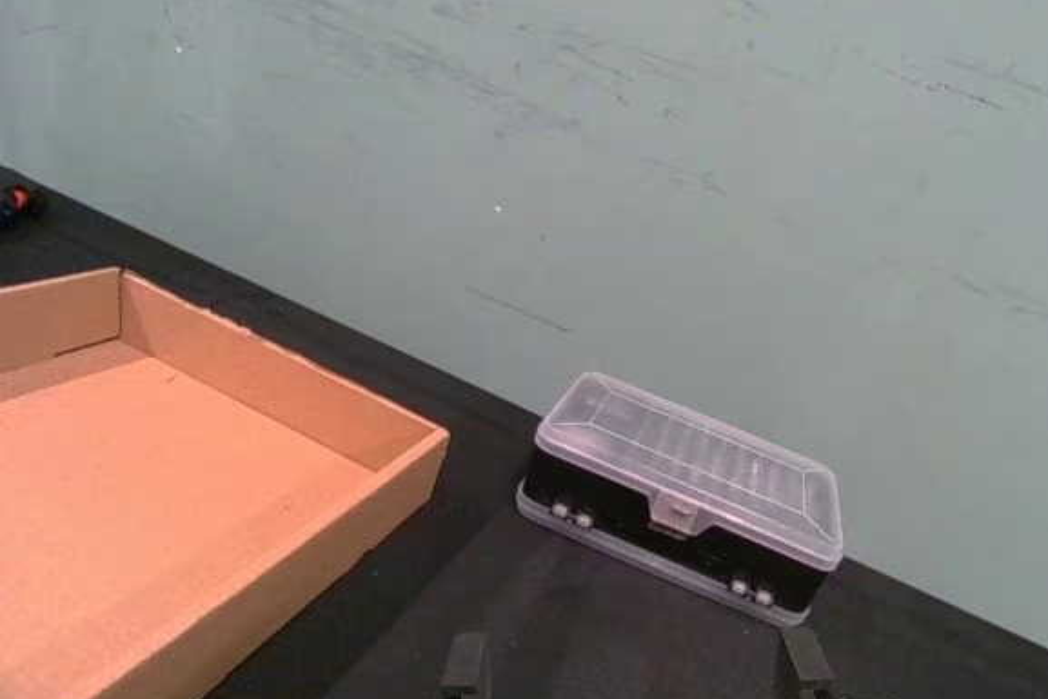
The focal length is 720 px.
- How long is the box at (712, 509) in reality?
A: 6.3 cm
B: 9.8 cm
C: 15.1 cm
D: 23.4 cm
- C
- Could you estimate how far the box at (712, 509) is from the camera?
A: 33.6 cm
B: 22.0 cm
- A
